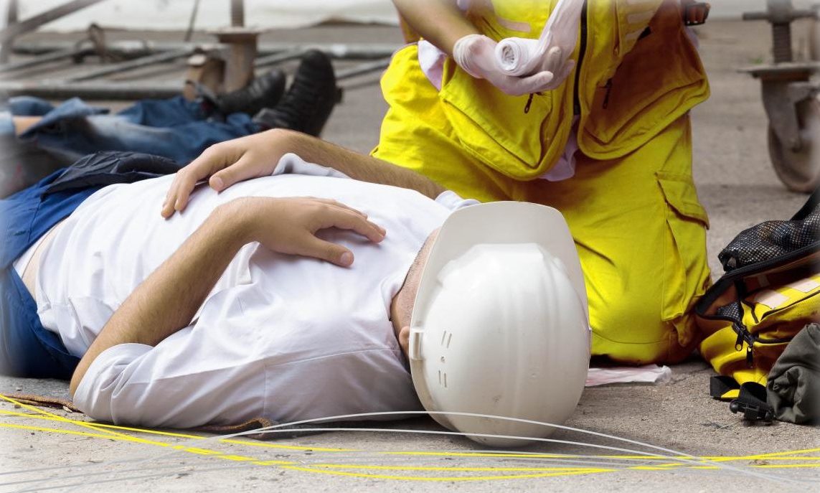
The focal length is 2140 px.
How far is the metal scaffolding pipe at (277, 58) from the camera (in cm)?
1159.4
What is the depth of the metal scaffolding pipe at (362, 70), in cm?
1085.9
